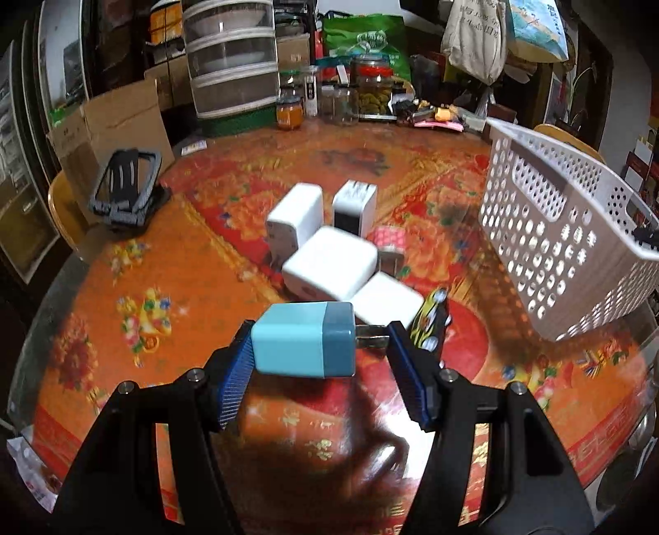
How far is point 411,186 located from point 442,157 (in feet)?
0.542

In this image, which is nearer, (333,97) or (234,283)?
(234,283)

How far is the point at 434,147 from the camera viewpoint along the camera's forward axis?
461 mm

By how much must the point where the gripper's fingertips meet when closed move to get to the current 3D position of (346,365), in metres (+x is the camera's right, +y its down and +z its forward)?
(0.010, 0.008, -0.036)

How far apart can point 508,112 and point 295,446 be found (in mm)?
781

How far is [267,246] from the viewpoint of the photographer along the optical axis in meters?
0.258

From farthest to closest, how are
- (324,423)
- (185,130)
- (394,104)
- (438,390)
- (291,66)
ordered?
(185,130)
(291,66)
(394,104)
(324,423)
(438,390)

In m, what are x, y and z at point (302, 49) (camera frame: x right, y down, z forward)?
(-0.080, -0.837, 0.753)

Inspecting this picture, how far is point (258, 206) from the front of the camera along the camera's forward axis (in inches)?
12.31

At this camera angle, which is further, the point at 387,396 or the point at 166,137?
the point at 166,137

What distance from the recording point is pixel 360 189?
0.755ft

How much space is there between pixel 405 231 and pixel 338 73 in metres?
1.004

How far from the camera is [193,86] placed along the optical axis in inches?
19.00

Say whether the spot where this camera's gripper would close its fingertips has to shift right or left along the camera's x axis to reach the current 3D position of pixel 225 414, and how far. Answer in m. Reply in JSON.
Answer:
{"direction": "left", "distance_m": 0.029}

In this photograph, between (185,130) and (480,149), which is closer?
(480,149)

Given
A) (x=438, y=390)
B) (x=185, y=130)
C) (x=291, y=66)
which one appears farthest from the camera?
(x=185, y=130)

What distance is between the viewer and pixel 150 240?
27.6 centimetres

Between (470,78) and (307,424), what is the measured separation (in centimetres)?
122.7

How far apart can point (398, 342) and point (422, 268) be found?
5.88 inches

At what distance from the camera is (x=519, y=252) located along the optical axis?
180 mm

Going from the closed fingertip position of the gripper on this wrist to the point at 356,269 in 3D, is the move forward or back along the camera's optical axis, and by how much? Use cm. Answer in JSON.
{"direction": "forward", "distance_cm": 5.1}

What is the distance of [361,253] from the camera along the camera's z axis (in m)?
0.192

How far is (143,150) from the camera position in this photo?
28.5 cm

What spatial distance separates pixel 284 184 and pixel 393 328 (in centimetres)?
29.2

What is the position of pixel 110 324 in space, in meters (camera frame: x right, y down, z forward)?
(-0.217, 0.068, 0.185)

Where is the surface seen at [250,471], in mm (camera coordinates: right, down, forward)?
(-45, 134, 113)

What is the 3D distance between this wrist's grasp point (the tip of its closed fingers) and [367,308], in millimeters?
42
